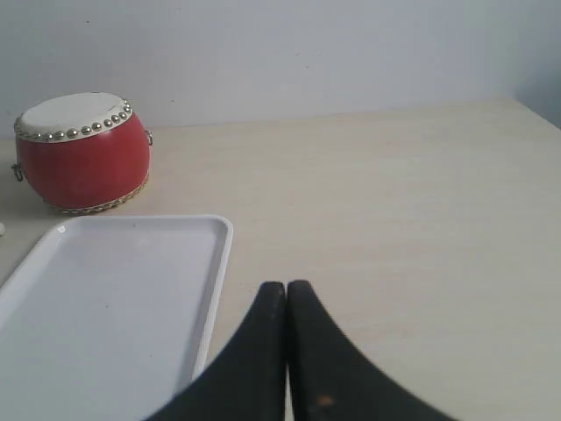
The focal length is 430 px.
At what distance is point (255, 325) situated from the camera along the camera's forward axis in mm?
91

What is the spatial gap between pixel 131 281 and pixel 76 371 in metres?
0.092

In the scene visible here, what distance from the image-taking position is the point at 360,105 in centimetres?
67.5

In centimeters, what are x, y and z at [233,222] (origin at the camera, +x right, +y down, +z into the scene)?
(-4.9, 3.0, 46.1)

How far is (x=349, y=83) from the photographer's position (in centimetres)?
65.4

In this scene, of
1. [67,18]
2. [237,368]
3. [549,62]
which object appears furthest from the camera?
[549,62]

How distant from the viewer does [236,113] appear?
671mm

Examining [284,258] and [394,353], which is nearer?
[394,353]

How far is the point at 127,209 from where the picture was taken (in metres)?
0.497

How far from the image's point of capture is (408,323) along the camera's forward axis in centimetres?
33.8

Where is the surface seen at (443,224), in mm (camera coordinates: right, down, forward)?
(166, 30, 436)

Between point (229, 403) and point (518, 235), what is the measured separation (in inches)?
16.56

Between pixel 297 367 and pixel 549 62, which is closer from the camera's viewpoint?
pixel 297 367

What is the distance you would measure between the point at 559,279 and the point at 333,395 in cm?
37.7

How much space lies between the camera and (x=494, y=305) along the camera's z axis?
34.6 centimetres

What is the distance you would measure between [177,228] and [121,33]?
312 millimetres

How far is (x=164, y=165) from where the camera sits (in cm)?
58.0

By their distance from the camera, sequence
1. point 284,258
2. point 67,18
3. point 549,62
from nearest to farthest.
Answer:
point 284,258
point 67,18
point 549,62

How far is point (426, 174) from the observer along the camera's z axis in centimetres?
51.6

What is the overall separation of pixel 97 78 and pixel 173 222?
30.0 cm

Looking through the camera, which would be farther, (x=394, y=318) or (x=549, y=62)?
(x=549, y=62)

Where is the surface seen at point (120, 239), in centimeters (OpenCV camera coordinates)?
(-16.3, 4.7, 44.7)

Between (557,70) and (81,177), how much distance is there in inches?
26.94
